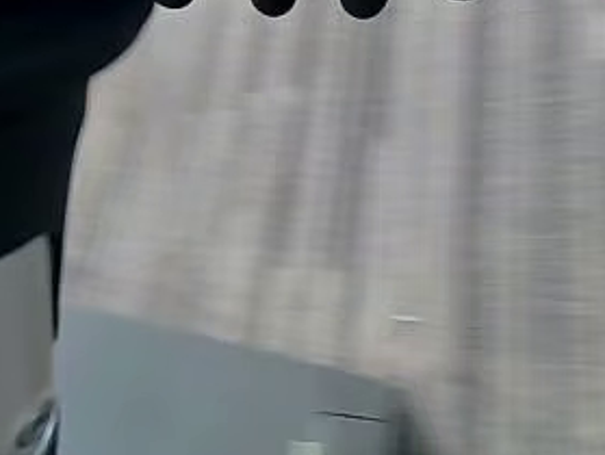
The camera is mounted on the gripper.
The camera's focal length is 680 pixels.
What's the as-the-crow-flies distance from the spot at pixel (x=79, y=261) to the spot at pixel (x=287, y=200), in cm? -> ~28cm
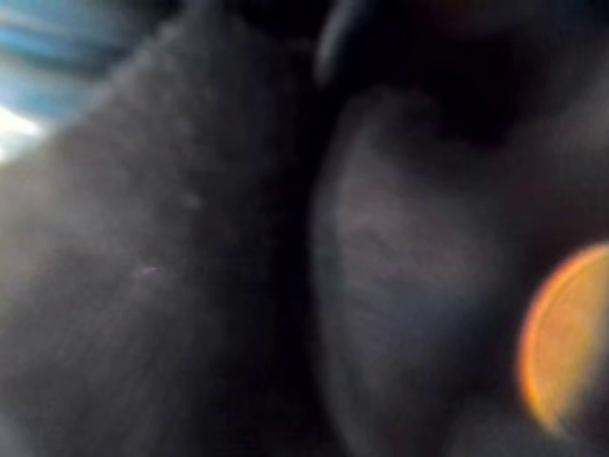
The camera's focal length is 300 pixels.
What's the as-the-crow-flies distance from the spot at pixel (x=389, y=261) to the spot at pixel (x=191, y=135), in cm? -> ~5cm
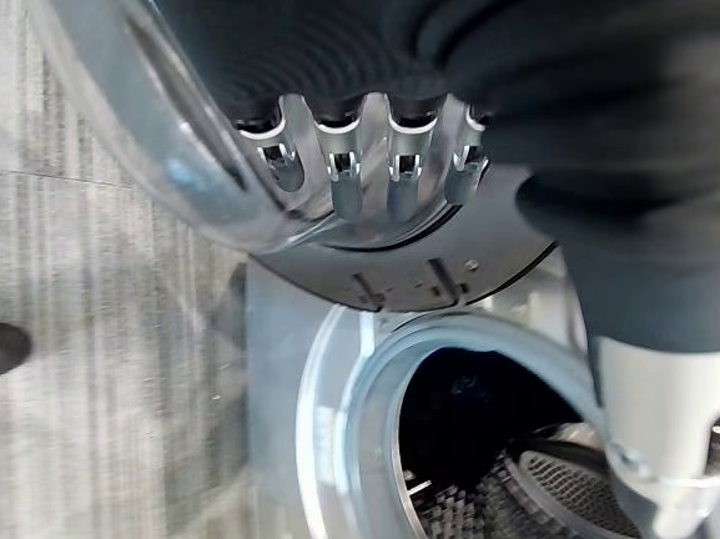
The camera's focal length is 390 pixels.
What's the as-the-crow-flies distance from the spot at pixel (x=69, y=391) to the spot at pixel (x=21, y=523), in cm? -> ~16cm
